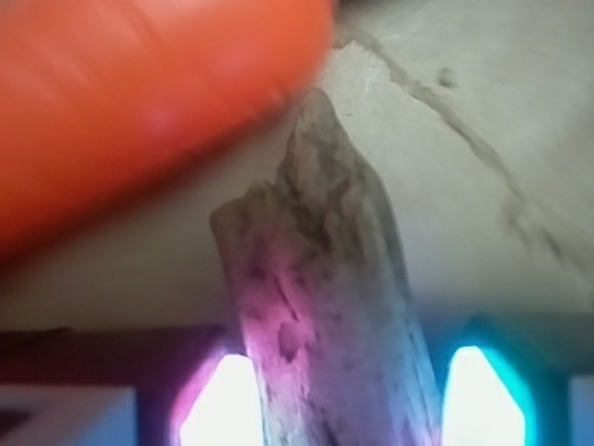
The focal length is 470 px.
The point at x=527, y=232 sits 77 mm from the camera.
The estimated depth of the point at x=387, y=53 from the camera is 73 mm.
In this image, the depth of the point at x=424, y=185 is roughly 76 mm.
